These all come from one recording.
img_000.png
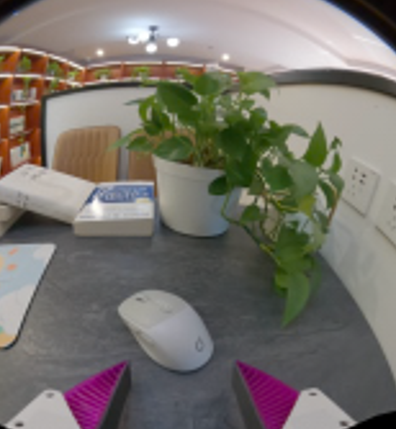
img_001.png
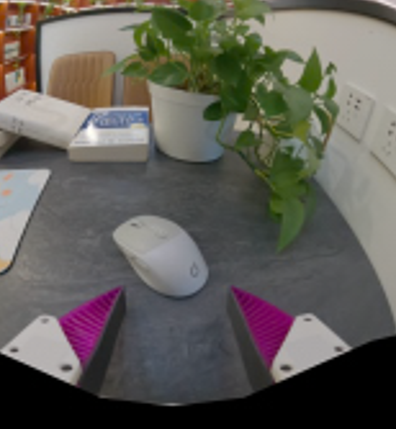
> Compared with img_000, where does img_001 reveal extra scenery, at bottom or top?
Bottom
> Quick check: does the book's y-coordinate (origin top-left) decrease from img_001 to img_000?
No
